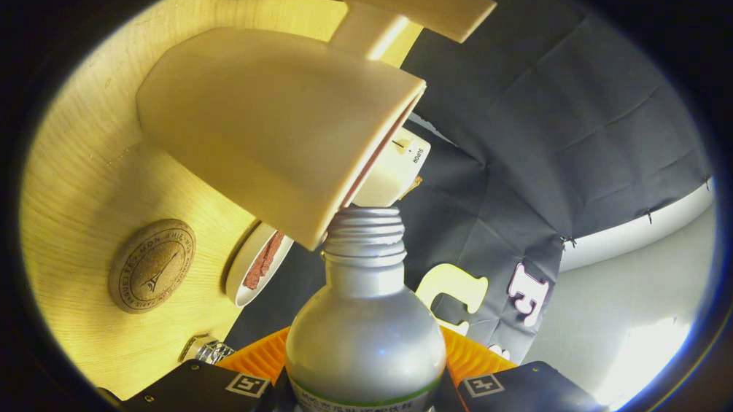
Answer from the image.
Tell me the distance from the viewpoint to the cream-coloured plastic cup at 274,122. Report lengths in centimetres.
Around 5.1 centimetres.
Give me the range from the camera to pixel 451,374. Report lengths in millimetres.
Approximately 68 millimetres.
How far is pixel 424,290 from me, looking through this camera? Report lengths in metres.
Approximately 0.707 metres.
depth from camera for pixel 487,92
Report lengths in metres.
Approximately 0.786 metres.
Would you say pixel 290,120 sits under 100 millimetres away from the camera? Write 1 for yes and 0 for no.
1
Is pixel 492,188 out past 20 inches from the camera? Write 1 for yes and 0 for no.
1
